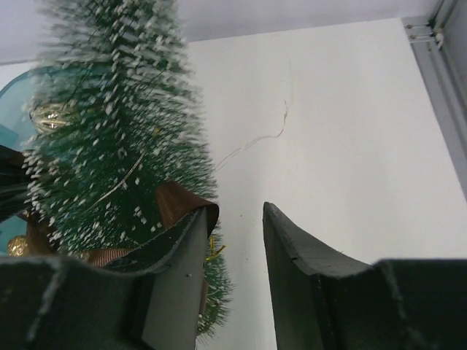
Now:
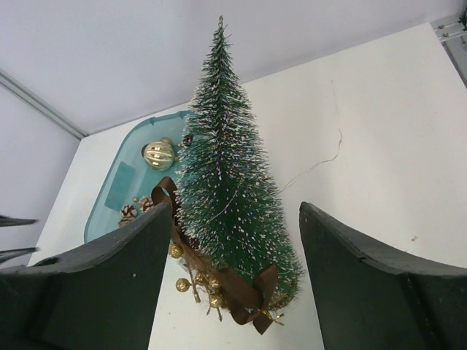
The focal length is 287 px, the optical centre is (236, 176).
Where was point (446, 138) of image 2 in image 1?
[407, 156]
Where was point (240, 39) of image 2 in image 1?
out of view
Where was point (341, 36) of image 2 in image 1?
[306, 11]
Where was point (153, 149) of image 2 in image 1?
[47, 113]
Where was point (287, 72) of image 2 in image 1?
[239, 41]
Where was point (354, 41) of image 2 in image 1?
[320, 20]
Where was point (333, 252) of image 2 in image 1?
on the gripper
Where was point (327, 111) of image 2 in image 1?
[282, 99]
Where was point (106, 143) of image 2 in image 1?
out of view
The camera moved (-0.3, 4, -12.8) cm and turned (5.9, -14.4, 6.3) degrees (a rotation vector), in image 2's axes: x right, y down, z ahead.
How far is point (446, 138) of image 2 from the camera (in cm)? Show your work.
Match in image 1: (407, 156)
Lens distortion: small
Corrected for the turn = (407, 156) rotated by (-5.9, 14.4, -6.3) degrees = (521, 157)
Parallax in x = 521 - 446 = 75 px
Pixels from centre = 521 - 236 = 285 px
Depth = (focal length · move right - pixels from centre · move ahead) / parallax = (287 · (-0.3) - 285 · (-12.8)) / 75 = (-86.1 - (-3648)) / 75 = 3561.9 / 75 = 47.5 cm
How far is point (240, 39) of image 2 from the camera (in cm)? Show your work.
Match in image 1: out of view, so can't triangulate
Estimated depth ≈ 70.3 cm
